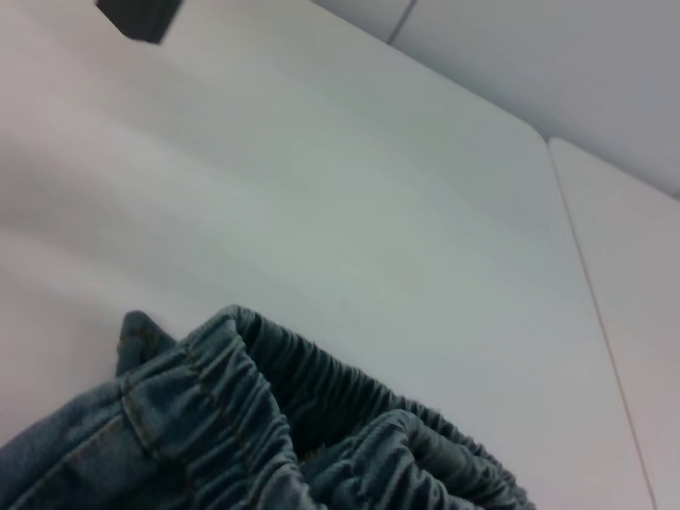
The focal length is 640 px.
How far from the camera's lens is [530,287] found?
48.1 centimetres

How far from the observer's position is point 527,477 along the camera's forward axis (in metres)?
0.361

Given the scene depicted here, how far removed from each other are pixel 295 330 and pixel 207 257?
6.2 cm

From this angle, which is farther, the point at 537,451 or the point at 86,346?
the point at 537,451

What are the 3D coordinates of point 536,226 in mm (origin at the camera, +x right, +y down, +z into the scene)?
(158, -25, 541)

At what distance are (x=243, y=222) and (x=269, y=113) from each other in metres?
0.117

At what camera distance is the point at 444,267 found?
1.459 ft

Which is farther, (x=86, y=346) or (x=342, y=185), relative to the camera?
(x=342, y=185)

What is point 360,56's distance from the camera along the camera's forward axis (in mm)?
581

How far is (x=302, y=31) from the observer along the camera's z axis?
557 mm

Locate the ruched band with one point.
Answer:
[309,426]

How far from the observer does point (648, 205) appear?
678 millimetres

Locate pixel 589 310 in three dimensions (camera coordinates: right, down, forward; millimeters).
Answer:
(187, 42, 499)

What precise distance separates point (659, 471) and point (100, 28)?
46.5 cm

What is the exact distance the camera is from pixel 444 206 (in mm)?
492

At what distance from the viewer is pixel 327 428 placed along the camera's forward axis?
27.6cm

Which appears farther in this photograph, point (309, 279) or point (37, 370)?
point (309, 279)

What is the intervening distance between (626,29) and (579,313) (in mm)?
285
